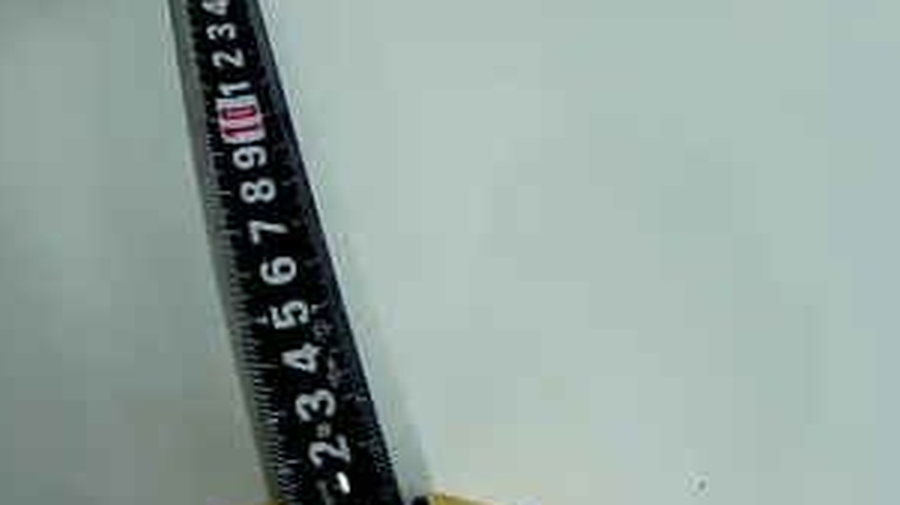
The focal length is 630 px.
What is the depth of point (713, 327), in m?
0.139
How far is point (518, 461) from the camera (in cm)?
13.0
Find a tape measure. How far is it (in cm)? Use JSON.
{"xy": [321, 437], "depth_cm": 11.9}
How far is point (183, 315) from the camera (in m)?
0.145
